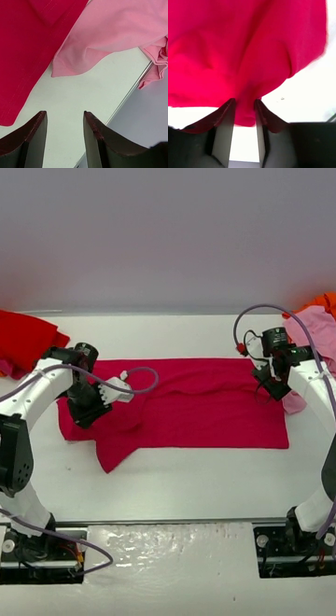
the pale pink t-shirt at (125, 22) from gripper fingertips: 0.172 metres
